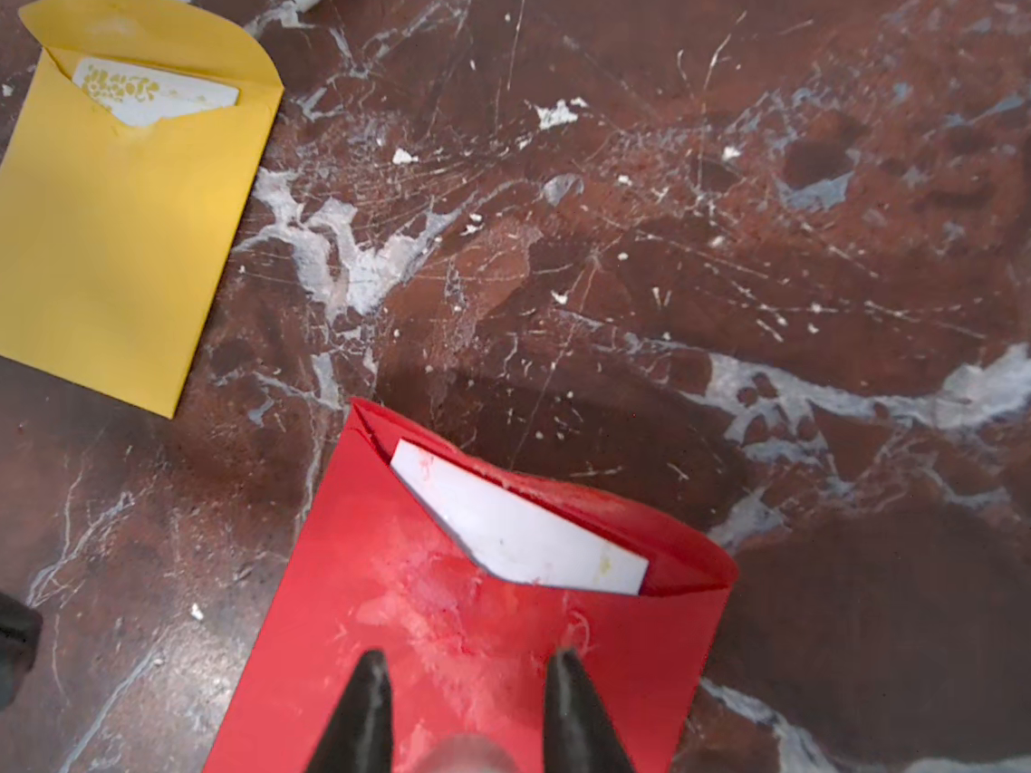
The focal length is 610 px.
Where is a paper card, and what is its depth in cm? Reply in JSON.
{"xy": [534, 547], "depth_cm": 16.2}
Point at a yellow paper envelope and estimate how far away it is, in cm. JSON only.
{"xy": [81, 291], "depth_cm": 21.4}
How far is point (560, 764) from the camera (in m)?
0.072
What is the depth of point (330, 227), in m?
0.200
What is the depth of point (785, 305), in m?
0.165
